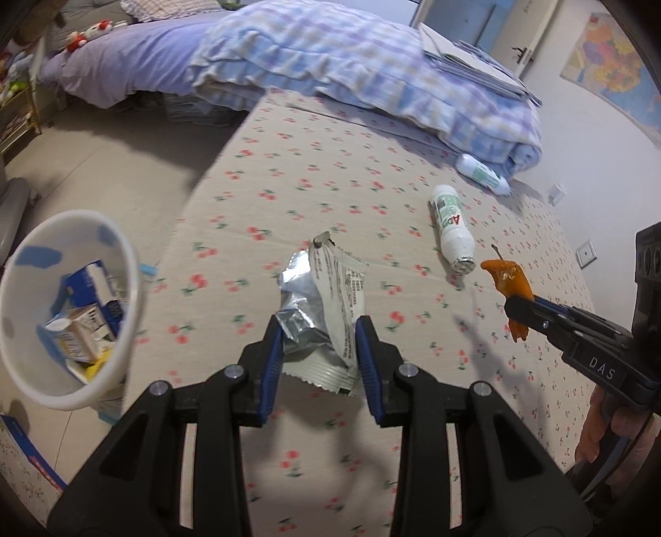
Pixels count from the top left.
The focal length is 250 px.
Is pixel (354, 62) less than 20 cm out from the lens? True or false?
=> False
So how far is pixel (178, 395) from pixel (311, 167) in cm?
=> Roughly 24.8 cm
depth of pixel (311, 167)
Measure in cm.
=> Roughly 26.3 cm
